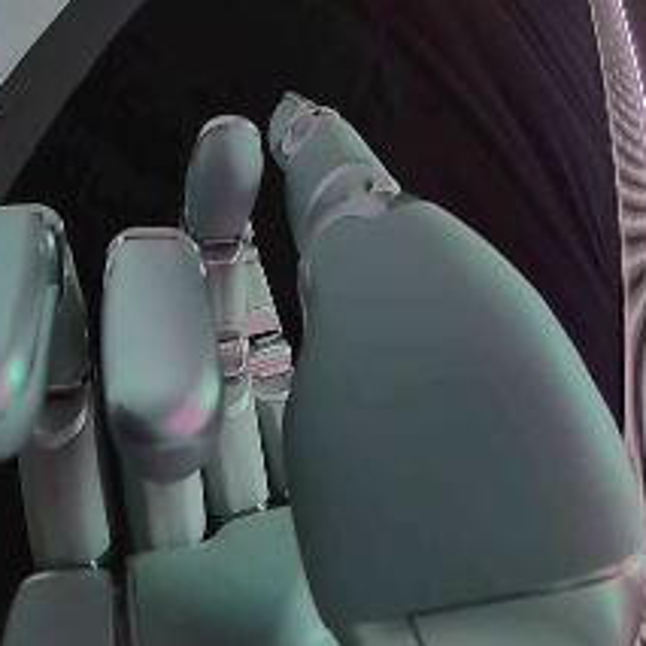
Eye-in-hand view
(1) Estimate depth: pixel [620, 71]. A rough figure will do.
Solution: about 1.73 meters
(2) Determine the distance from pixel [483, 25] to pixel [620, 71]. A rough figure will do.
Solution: about 1.32 meters
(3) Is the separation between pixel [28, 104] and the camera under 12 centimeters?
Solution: no
